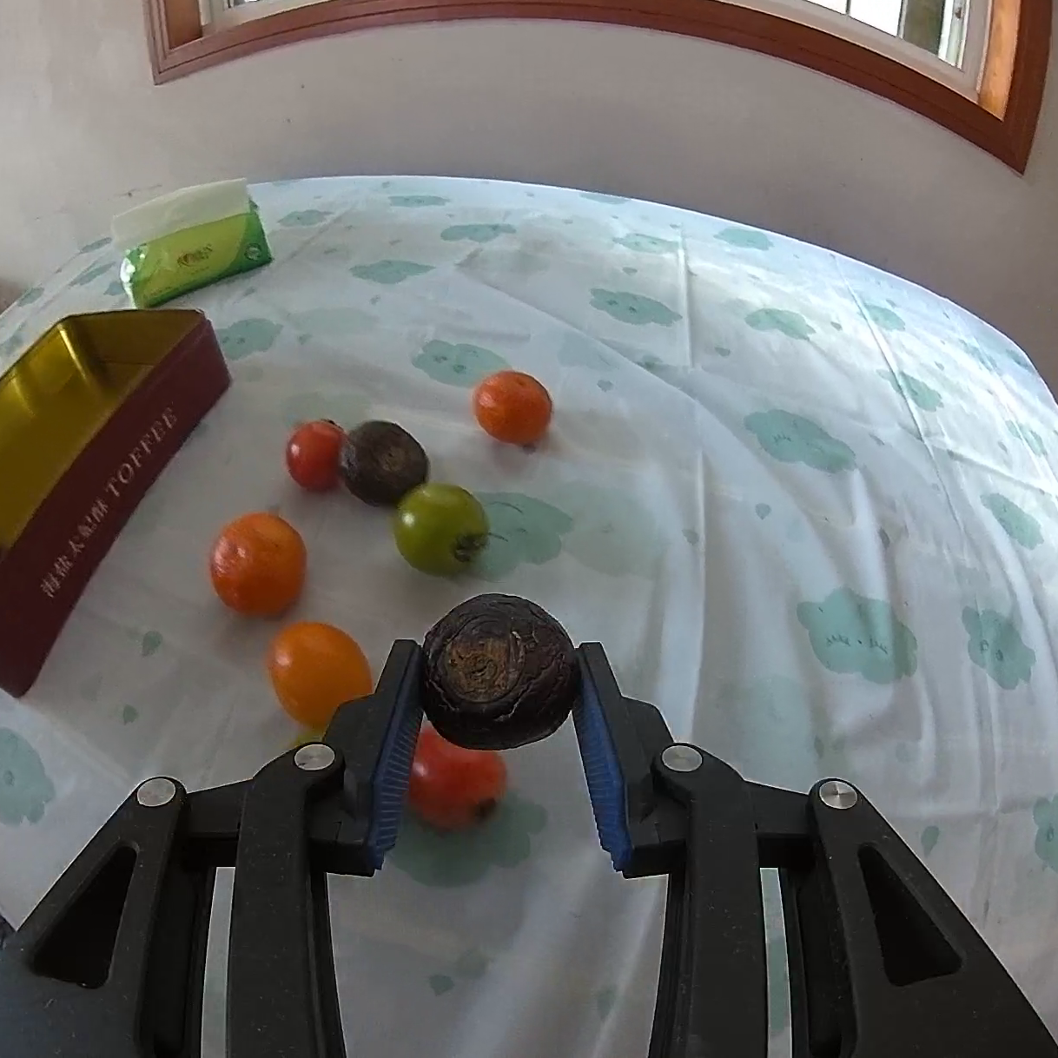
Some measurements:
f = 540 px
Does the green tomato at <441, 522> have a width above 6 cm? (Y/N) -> N
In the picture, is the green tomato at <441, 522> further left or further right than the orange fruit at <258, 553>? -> right
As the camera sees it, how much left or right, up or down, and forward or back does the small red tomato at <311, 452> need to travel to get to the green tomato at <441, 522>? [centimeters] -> 6.3 cm right, 3.1 cm down, 3.3 cm back
